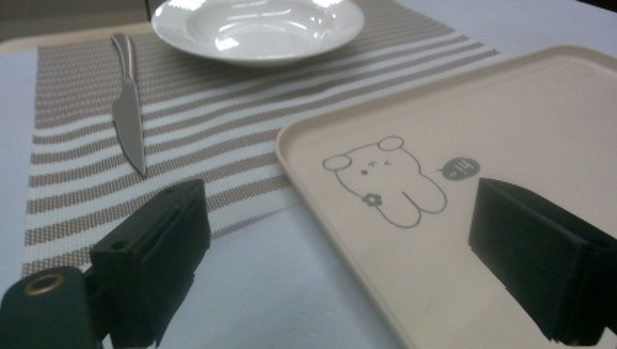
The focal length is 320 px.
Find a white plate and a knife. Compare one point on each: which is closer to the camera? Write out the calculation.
White plate: at (253, 32), depth: about 34.5 cm
Knife: at (125, 106), depth: about 25.3 cm
Depths: 25.3 < 34.5
Closer: knife
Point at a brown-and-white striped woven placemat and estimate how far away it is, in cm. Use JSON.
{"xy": [219, 106], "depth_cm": 26.1}
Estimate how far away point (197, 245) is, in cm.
8.4
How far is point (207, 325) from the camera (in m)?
0.145
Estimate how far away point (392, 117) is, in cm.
25.6
